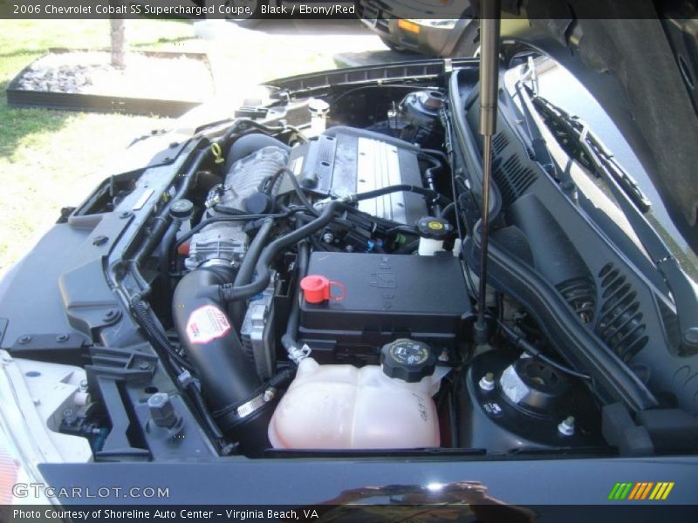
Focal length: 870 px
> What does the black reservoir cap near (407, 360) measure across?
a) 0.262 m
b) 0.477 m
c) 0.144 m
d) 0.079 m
d)
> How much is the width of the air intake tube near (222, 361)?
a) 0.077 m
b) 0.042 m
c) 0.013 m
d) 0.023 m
a)
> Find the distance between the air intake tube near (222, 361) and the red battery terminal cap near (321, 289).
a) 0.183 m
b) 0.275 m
a)
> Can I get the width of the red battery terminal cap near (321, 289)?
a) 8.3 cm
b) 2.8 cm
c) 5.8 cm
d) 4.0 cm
d)
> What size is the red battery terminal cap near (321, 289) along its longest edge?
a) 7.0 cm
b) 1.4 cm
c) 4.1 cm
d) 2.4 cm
a)
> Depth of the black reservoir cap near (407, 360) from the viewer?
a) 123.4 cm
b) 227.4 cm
a)
